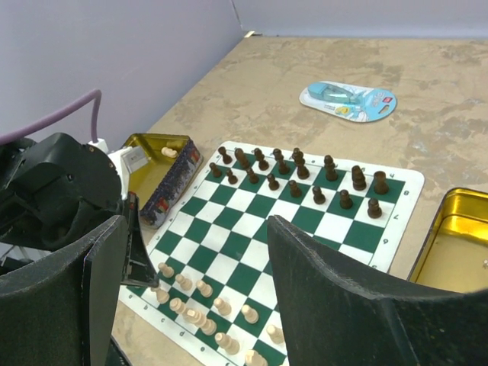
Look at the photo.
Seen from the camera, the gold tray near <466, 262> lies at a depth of 33.4 cm.
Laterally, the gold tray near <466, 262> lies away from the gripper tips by 27.4 cm right.
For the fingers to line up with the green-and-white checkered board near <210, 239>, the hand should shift 1.8 cm right.
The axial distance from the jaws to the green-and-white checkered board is 16.8 cm.
